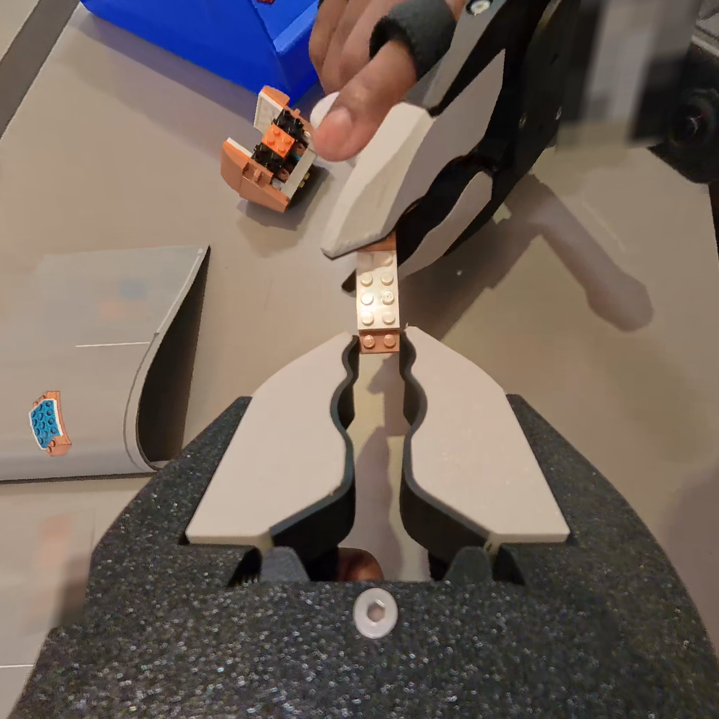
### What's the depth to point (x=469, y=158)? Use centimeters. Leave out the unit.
16.5

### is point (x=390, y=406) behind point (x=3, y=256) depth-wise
No

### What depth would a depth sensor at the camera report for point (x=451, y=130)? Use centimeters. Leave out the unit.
13.0

